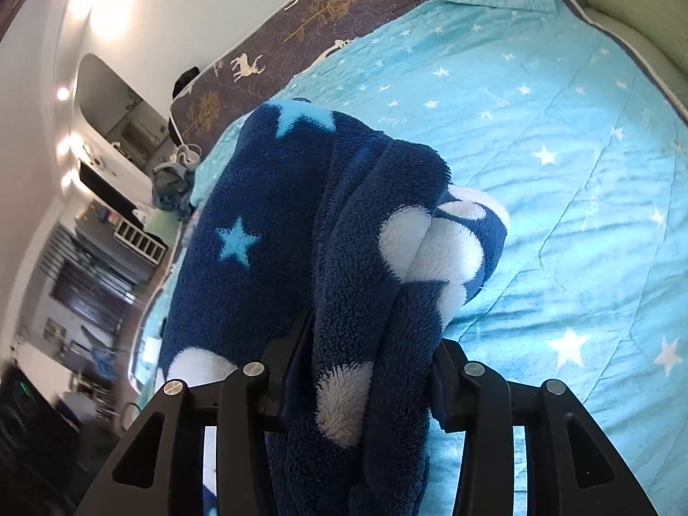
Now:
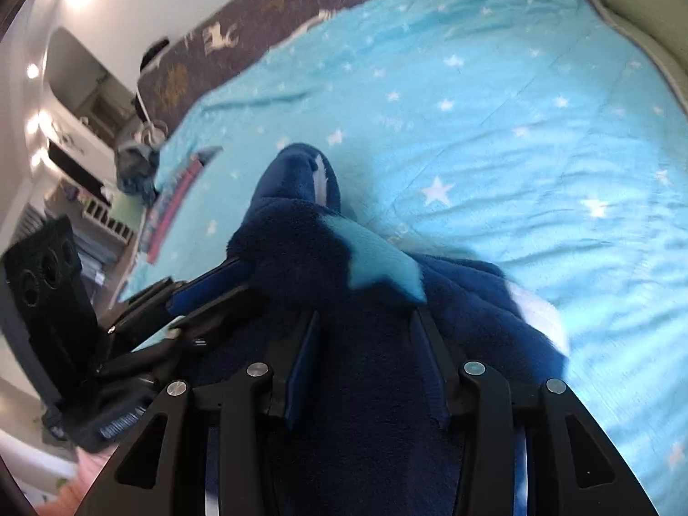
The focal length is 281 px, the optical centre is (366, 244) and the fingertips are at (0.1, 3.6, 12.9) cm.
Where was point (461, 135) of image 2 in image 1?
[440, 122]
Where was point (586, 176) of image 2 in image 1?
[539, 137]
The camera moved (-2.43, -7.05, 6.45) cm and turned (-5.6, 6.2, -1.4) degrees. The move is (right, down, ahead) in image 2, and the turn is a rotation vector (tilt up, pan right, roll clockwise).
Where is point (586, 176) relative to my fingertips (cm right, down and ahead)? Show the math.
Same point in image 1: (539, 137)
Lens distortion: too large to triangulate
Estimated depth ≈ 15.4 cm
Right of the camera ≈ 16.1 cm
Down from the camera ≈ -5.0 cm
Offset = (right, down, depth) − fingertips = (16.1, -5.0, 15.4) − (0.1, 3.6, 12.9) = (16.0, -8.6, 2.5) cm
Between the fingers? no
